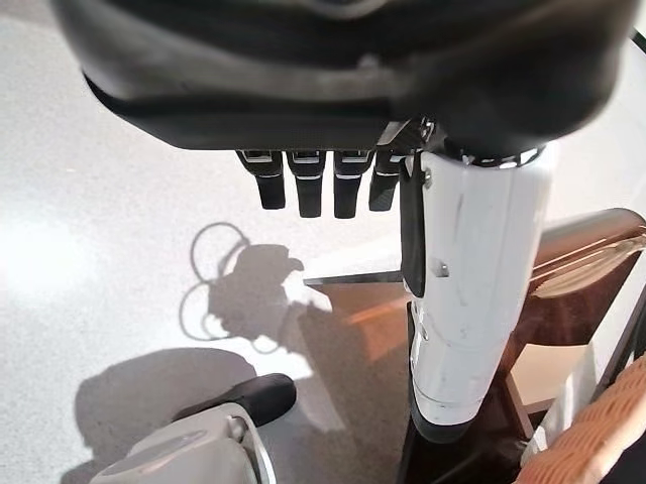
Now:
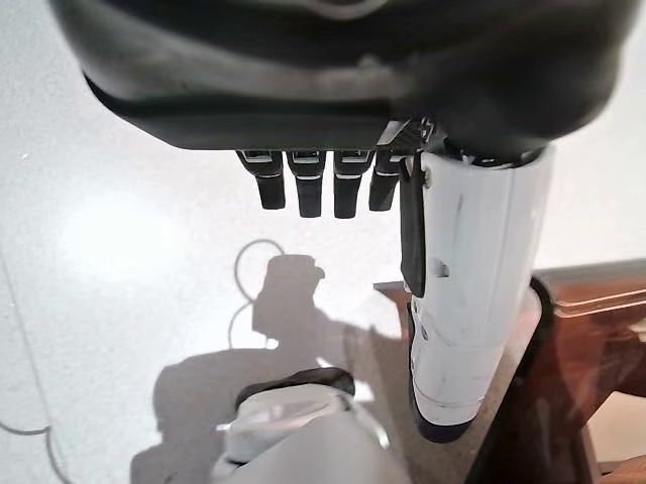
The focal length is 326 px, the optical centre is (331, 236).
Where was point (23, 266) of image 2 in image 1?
out of view
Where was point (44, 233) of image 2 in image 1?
out of view
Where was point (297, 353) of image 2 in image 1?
[229, 366]
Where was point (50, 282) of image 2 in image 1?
out of view
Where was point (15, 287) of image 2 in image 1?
out of view
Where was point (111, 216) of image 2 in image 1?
out of view
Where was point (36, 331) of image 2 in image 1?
out of view
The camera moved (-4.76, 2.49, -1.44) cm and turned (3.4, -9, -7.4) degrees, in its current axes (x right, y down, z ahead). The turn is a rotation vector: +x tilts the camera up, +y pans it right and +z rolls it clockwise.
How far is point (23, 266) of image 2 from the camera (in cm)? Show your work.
Match in image 1: out of view, so can't triangulate
Depth by eye ≈ 50.6 cm
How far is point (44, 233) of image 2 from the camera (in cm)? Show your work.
Match in image 1: out of view, so can't triangulate
Depth by eye ≈ 52.6 cm
